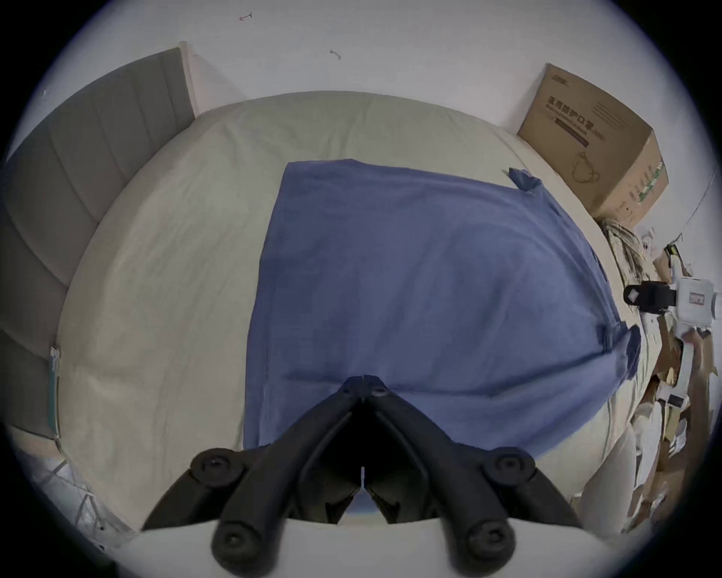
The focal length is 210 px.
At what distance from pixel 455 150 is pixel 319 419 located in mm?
526

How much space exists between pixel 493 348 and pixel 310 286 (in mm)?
185

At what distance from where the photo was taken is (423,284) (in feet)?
0.669

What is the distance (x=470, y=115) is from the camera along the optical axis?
2.148 ft

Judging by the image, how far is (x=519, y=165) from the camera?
43.2 centimetres

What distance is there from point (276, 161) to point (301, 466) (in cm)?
37.2

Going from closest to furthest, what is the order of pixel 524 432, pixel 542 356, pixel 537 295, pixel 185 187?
pixel 524 432 → pixel 542 356 → pixel 537 295 → pixel 185 187

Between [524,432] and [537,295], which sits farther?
[537,295]

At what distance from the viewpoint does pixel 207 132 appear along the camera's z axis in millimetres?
375

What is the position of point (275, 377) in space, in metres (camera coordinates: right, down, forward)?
(-0.068, 0.070, 0.152)

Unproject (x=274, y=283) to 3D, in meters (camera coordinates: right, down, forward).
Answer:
(-0.081, -0.007, 0.190)

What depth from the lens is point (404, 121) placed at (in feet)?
1.430

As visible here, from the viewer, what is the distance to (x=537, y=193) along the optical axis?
1.097 feet

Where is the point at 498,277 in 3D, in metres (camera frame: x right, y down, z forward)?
(0.162, -0.014, 0.220)

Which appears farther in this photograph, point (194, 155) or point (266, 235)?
point (194, 155)

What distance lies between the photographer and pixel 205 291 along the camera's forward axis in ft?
0.586

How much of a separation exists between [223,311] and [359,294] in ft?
0.422

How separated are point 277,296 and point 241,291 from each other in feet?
0.126

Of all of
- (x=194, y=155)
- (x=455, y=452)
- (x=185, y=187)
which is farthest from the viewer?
(x=194, y=155)

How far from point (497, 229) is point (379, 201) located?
0.578 ft

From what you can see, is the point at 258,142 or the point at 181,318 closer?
the point at 181,318

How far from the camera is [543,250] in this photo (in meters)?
0.262

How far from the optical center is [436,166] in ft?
1.057
